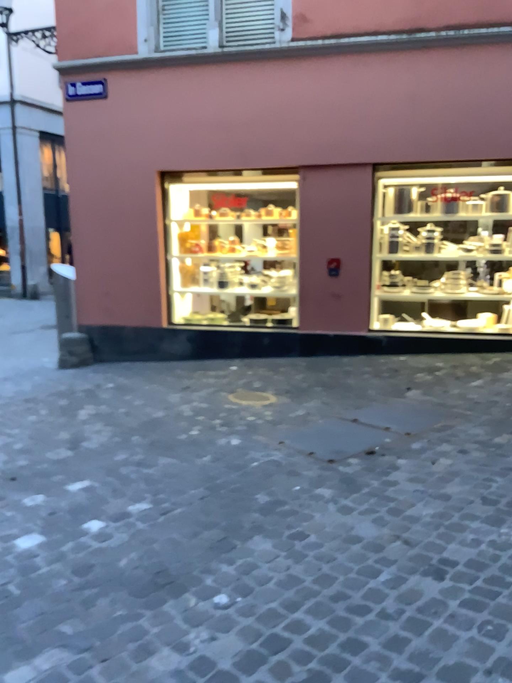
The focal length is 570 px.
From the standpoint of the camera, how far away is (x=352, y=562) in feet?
7.31

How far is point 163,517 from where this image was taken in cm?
278

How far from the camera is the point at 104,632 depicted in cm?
193

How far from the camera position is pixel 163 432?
4.16 metres

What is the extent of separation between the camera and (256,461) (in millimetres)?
3463

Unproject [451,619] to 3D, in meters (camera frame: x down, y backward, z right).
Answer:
(0.93, -1.85, 0.64)

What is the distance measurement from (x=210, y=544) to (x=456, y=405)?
260 cm

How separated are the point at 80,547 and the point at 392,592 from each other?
1.37 m

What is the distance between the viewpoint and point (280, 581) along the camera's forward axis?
214 centimetres

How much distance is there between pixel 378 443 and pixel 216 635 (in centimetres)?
203

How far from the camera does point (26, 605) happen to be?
2115 mm

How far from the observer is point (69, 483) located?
3.31 meters

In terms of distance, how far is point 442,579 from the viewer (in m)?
2.06

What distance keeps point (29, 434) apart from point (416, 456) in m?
2.80

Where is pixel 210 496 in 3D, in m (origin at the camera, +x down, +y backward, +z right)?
(0.85, -2.99, -0.23)

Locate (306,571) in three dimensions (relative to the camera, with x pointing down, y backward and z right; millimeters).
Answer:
(916, -2201, 200)
